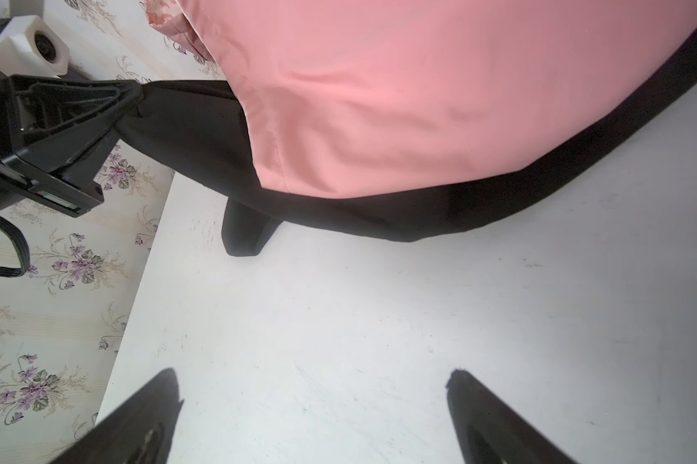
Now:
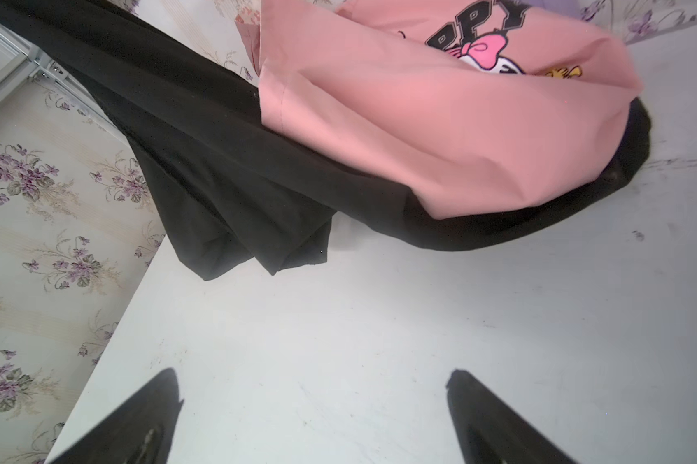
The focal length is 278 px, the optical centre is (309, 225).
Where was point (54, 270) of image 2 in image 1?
[55, 271]
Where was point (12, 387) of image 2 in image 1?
[42, 387]
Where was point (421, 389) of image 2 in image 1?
[440, 362]
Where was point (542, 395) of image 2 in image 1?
[629, 360]
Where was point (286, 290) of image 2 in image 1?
[274, 256]
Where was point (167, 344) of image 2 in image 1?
[170, 330]
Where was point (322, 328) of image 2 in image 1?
[315, 295]
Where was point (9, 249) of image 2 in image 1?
[3, 258]
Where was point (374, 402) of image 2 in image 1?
[382, 381]
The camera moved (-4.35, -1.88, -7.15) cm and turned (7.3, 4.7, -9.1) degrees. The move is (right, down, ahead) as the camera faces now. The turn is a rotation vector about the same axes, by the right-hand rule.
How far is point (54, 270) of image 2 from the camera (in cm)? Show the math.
Same point in image 1: (55, 271)
Lens distortion: small
Without the rotation = (55, 271) rotated by (-7.3, -4.7, 9.1) degrees = (-4, 266)
Disparity in x = -4 - 54 = -58 px
Pixels from centre = -4 - 309 = -313 px
Depth = (focal length * move right - pixels from centre * move ahead) / disparity = (278 * (-4.35) - (-313) * (-7.15)) / (-58) = (-1209.3 - 2237.95) / (-58) = -3447.25 / (-58) = 59.4 cm
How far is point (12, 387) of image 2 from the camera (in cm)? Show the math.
Same point in image 1: (42, 387)
Lens distortion: small, but non-square pixels can throw off triangulation
Estimated depth ≈ 53.7 cm
